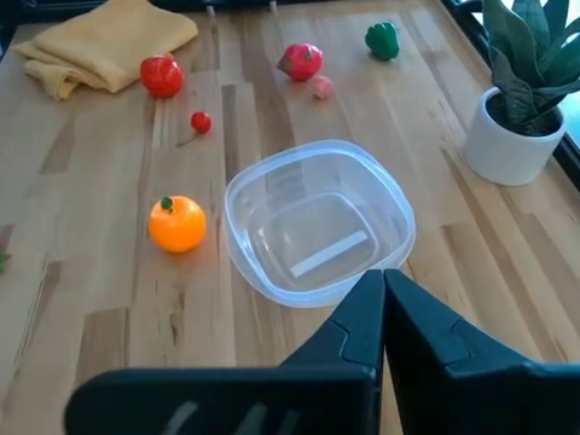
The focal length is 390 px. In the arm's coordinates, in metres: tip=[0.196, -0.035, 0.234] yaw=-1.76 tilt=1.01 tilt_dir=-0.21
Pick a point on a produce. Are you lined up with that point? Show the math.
Produce: at (177, 219)
Where the gripper would land, going straight down: (350, 434)
Error right in the image ≈ -0.166 m
Error up in the image ≈ 0.174 m
Image right, in the arm's axes = (cos(yaw), sin(yaw)) = (cos(-1.76), sin(-1.76)) = (-0.188, -0.982)
Image up, in the arm's axes = (-sin(yaw), cos(yaw)) = (0.982, -0.188)
Move = error right * image right + error up * image up = -0.166 * (-0.188, -0.982) + 0.174 * (0.982, -0.188) = (0.202, 0.130) m
New position = tip + move = (0.196, -0.035) + (0.202, 0.130) = (0.398, 0.095) m
Distance to move = sqrt(0.202^2 + 0.130^2) = 0.240 m
Lined up (within 0.02 m)? 0.240 >= 0.02, so no
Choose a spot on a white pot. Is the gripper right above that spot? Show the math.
White pot: at (506, 156)
Where the gripper would land, going straight down: (350, 434)
Error right in the image ≈ 0.186 m
Error up in the image ≈ 0.285 m
Image right, in the arm's axes = (cos(yaw), sin(yaw)) = (cos(-1.76), sin(-1.76)) = (-0.188, -0.982)
Image up, in the arm's axes = (-sin(yaw), cos(yaw)) = (0.982, -0.188)
Move = error right * image right + error up * image up = 0.186 * (-0.188, -0.982) + 0.285 * (0.982, -0.188) = (0.245, -0.236) m
New position = tip + move = (0.196, -0.035) + (0.245, -0.236) = (0.441, -0.271) m
Distance to move = sqrt(0.245^2 + (-0.236)^2) = 0.340 m
Lined up (within 0.02 m)? 0.340 >= 0.02, so no
